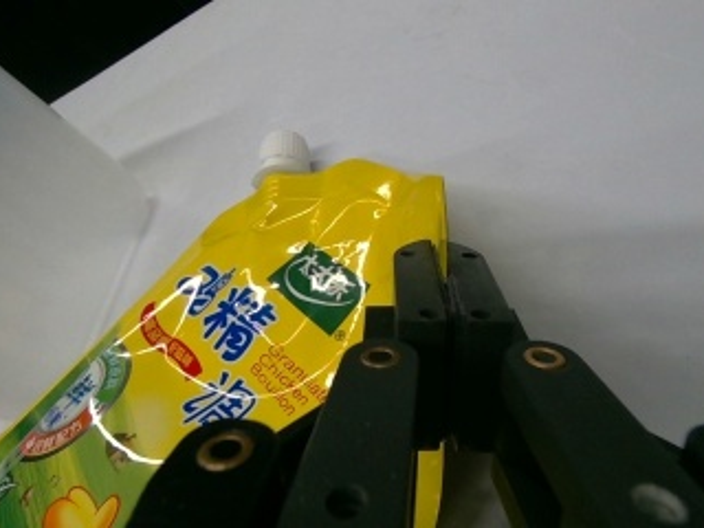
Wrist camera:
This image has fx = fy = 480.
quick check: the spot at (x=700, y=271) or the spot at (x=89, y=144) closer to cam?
The spot at (x=700, y=271)

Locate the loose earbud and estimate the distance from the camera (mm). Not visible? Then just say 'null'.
null

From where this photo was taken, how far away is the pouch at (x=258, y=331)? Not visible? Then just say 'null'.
149 millimeters

